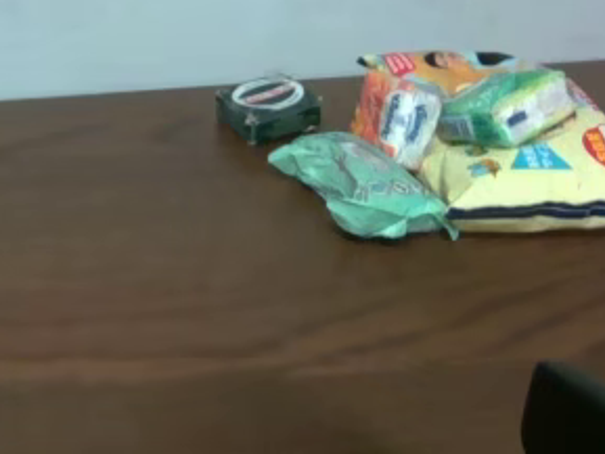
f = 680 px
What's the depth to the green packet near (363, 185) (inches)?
16.3in

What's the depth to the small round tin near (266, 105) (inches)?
19.5in

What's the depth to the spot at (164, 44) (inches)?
22.0in

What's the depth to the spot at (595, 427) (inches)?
3.4in

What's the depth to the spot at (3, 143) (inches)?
19.7in

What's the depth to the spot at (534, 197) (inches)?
15.9in

